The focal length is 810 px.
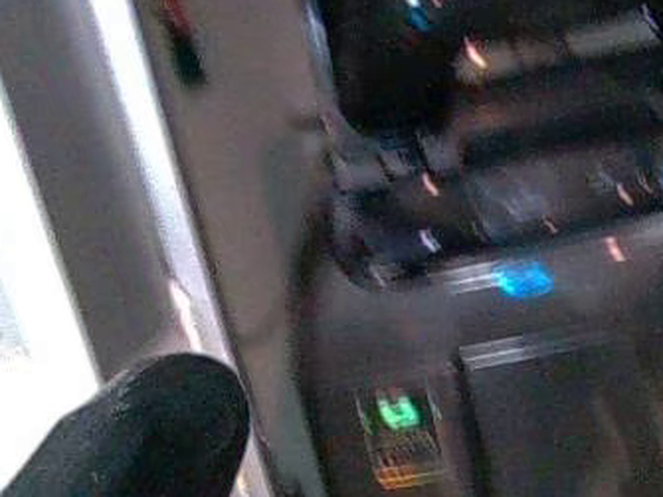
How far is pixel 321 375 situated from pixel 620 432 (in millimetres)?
180

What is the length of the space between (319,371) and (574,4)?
1.681ft

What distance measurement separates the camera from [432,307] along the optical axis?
0.46m

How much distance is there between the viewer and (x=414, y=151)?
83.5 centimetres

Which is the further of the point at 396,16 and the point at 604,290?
the point at 396,16

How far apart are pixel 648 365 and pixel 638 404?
0.03m

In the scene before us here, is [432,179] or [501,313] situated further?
[432,179]

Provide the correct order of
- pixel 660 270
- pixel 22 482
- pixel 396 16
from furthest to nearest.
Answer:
pixel 396 16 → pixel 660 270 → pixel 22 482

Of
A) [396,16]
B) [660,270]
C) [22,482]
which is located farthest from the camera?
[396,16]

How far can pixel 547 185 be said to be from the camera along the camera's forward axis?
808mm

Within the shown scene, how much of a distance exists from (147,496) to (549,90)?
0.83 m

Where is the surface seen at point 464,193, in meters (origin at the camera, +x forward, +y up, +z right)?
(0.815, 0.055, 0.135)

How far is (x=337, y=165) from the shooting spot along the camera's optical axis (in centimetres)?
82.2

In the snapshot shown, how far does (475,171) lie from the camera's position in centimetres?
82.2

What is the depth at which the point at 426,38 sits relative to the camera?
80.1cm

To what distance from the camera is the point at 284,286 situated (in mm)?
513

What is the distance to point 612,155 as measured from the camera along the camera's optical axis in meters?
0.81

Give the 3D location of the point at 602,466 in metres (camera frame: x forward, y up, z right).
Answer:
(0.461, -0.130, 0.162)

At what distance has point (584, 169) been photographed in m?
0.81

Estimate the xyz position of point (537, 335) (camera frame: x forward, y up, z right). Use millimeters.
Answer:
(452, -50, 118)

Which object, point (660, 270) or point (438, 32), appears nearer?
point (660, 270)

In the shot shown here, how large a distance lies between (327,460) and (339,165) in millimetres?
398

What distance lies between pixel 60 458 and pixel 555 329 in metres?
0.40
